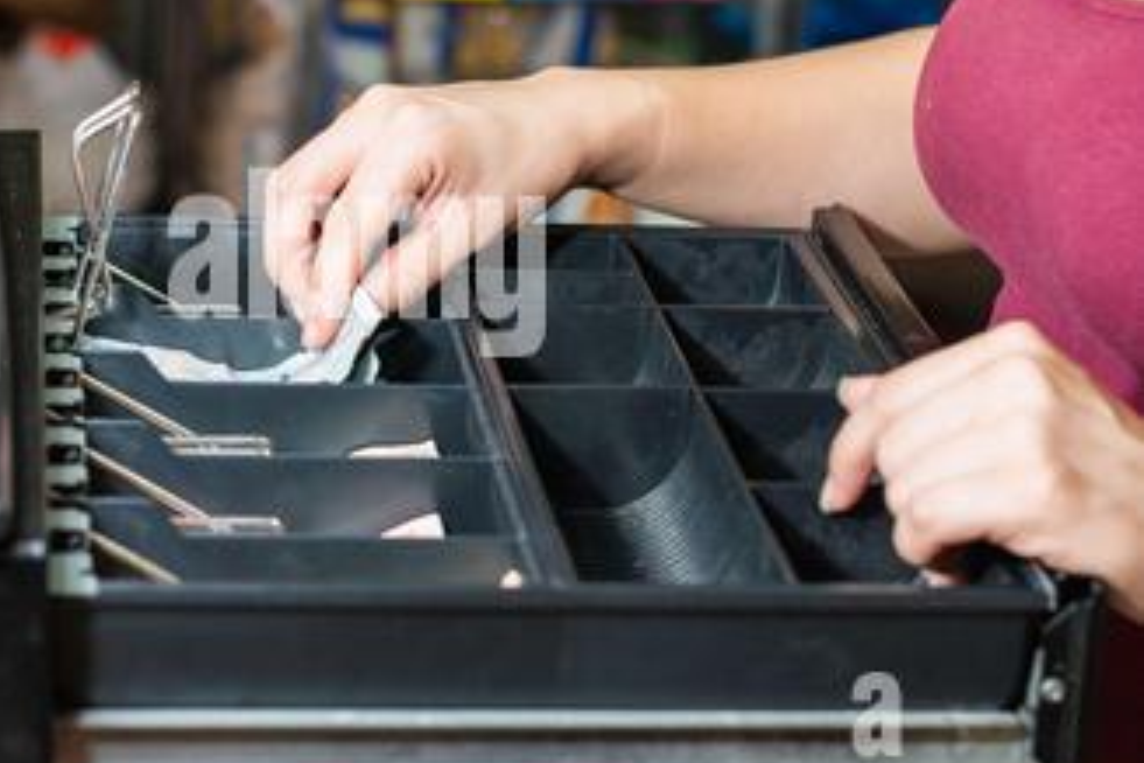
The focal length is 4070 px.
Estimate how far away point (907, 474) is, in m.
1.498
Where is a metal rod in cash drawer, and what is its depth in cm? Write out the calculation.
Location: (183, 505)
Endpoints: (85, 456), (281, 533)
Span in pixels = sqrt((281 - 85)^2 + (533 - 456)^2) = 211 px
Real span ≈ 8.0 cm
Distance from the camera = focal length * real span / span in pixels = 4070 * 8.0 / 211 = 154.3 cm
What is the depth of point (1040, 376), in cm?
153.8
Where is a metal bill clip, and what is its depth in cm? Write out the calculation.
Location: (103, 190)
Endpoints: (78, 330), (131, 85)
Span in pixels = sqrt((131 - 78)^2 + (330 - 85)^2) = 251 px
Real span ≈ 10.5 cm
Distance from the camera = focal length * real span / span in pixels = 4070 * 10.5 / 251 = 170.3 cm
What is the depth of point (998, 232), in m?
1.873
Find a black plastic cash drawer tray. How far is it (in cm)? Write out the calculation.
Location: (530, 498)
Endpoints: (57, 477), (1086, 593)
Span in pixels = sqrt((1086 - 57)^2 + (593 - 477)^2) = 1036 px
Real span ≈ 39.2 cm
Distance from the camera = focal length * real span / span in pixels = 4070 * 39.2 / 1036 = 154.0 cm
